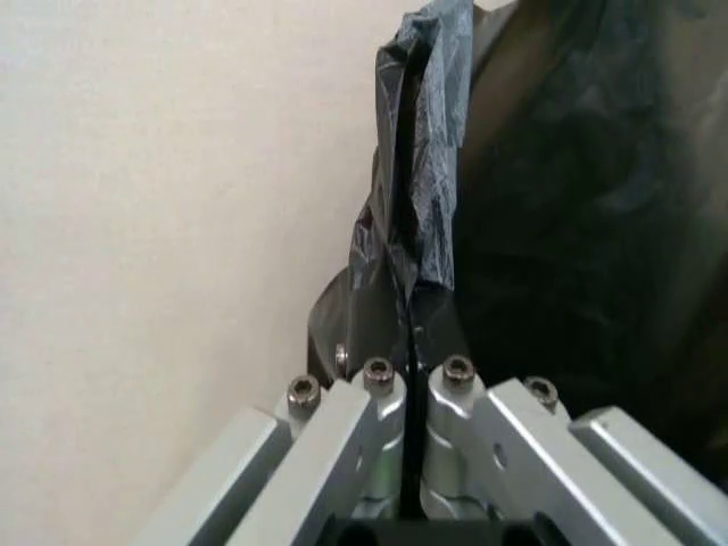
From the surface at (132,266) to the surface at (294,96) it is 13 centimetres.
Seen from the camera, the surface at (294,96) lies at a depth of 21 centimetres.
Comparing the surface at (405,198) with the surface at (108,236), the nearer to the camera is the surface at (405,198).
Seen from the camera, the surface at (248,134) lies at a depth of 21 centimetres.
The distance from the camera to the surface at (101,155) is 20 centimetres.
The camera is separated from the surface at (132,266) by 23 centimetres.
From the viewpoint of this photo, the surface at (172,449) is 28 centimetres away.
